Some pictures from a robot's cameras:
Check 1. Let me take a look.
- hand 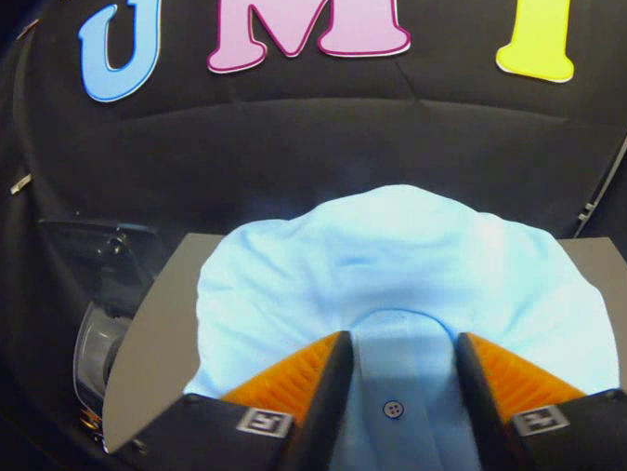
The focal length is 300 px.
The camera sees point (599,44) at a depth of 0.246 meters.
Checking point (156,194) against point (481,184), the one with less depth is point (481,184).
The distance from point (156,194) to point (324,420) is 0.726 meters.
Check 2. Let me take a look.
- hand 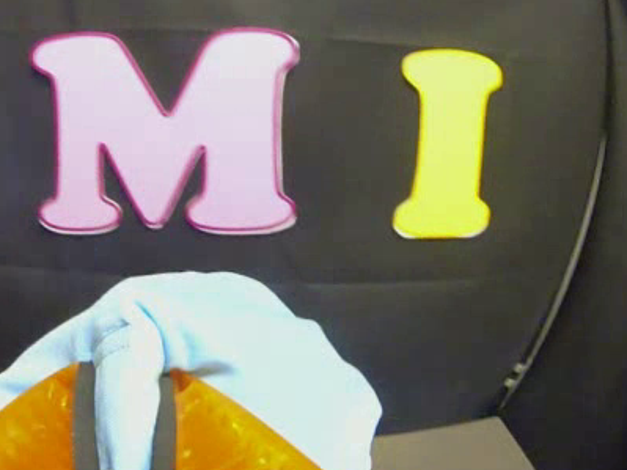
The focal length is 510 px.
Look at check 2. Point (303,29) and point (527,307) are 0.647 meters apart.
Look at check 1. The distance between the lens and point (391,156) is 0.517 meters.
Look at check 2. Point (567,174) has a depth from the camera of 0.802 meters.
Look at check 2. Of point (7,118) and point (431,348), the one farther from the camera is point (431,348).
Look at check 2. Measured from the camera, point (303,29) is 0.645 meters away.
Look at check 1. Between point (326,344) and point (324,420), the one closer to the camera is point (324,420).
